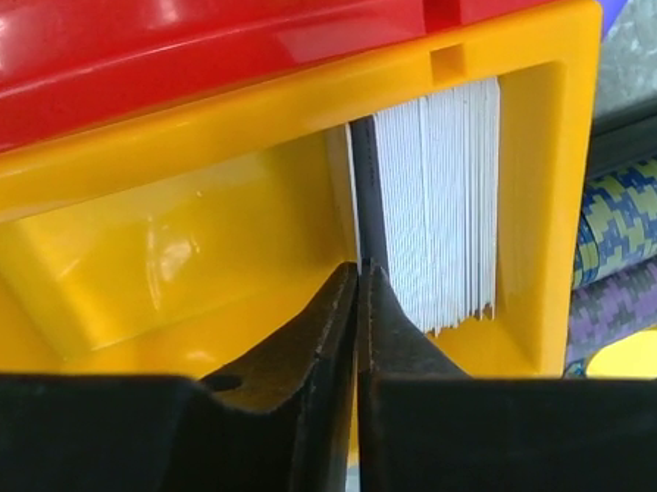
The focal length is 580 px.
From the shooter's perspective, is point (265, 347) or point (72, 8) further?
point (72, 8)

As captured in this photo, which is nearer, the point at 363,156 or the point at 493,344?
the point at 363,156

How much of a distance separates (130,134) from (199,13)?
0.079ft

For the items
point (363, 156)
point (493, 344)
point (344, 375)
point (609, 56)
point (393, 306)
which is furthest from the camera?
point (609, 56)

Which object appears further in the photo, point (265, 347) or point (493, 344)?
point (493, 344)

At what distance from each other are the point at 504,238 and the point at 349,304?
66 mm

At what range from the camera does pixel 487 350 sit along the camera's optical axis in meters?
0.180

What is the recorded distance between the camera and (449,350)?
0.181 meters

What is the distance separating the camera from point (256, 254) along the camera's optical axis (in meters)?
0.212

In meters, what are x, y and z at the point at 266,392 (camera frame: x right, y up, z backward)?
(-0.007, -0.018, -0.073)

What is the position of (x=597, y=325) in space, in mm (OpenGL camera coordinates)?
(108, -32, -226)

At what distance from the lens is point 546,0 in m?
0.103

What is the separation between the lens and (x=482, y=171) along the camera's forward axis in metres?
0.148

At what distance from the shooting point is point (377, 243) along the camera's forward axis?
6.10 inches

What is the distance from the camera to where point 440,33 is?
0.332 ft

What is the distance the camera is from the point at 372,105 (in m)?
0.103

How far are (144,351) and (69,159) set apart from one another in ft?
0.425

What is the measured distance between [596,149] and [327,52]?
14.4 centimetres

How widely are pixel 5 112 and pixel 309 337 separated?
58 mm

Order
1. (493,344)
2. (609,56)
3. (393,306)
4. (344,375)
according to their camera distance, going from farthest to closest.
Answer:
(609,56)
(493,344)
(393,306)
(344,375)

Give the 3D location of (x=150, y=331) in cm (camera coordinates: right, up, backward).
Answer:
(-6.3, -3.0, -21.6)

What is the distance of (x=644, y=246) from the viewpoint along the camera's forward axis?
0.203 m
